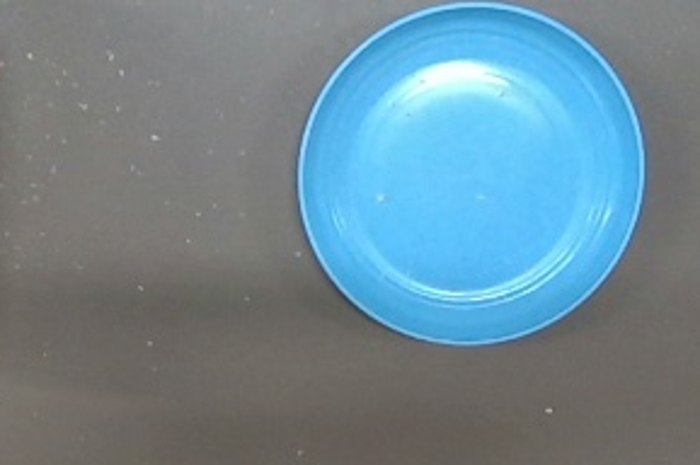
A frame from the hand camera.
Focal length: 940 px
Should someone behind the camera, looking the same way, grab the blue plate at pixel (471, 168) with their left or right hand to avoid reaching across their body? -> right
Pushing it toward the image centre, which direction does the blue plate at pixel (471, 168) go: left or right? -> left
